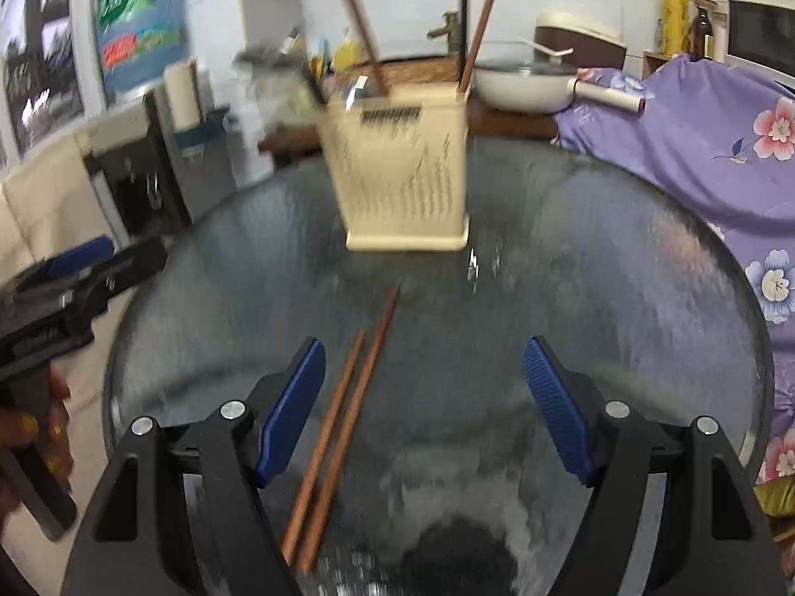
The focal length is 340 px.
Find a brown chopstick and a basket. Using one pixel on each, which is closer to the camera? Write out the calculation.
Brown chopstick: pixel (323, 504), depth: about 15.5 cm
Basket: pixel (397, 151), depth: about 30.5 cm
Comparison: 15.5 < 30.5
Answer: brown chopstick
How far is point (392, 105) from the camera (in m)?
0.278
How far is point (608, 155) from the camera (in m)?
0.695
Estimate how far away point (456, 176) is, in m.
0.316
